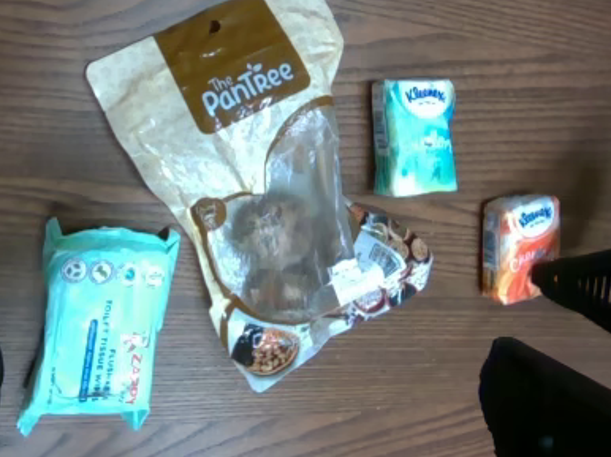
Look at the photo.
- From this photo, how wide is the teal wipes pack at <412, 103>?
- Approx. 1.9 in
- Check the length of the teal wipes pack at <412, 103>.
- Approx. 2.9 in
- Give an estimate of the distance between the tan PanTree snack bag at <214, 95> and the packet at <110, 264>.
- Approx. 4.4 in
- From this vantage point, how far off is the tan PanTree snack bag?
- Approx. 11.2 in
